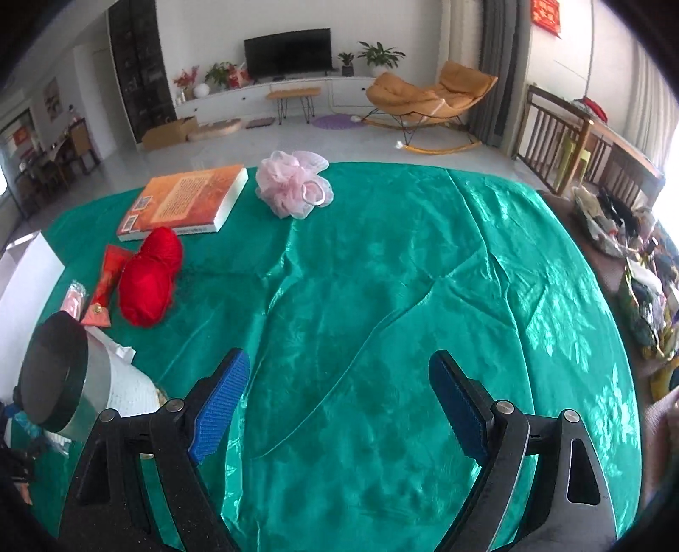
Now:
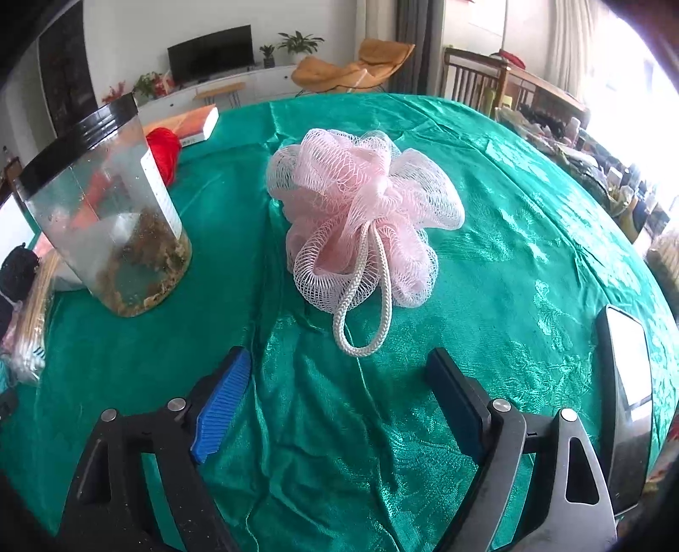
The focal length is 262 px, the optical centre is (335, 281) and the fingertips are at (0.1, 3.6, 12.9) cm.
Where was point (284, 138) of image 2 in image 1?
[288, 269]
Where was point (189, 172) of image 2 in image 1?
[188, 294]
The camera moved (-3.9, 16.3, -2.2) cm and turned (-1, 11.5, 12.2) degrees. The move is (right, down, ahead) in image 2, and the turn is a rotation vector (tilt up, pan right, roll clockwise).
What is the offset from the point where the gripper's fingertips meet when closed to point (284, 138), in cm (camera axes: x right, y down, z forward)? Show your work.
In image 1: (288, 269)
Lens distortion: too large to triangulate
Depth by eye ≈ 26.4 cm
Right of the camera ≈ -5.8 cm
Down from the camera ≈ -16.4 cm
From the fingertips = (right, down, depth) - fingertips = (-5.8, -16.4, 26.4) - (0.1, 3.6, 12.9) = (-5.9, -20.0, 13.5) cm
Between the fingers? no
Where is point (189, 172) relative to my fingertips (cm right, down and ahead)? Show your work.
In image 1: (188, 294)
Lens distortion: too large to triangulate
Depth by eye ≈ 23.0 cm
Right of the camera ≈ -15.5 cm
Down from the camera ≈ -11.6 cm
From the fingertips = (right, down, depth) - fingertips = (-15.5, -11.6, 23.0) - (0.1, 3.6, 12.9) = (-15.6, -15.2, 10.1) cm
Between the fingers? no
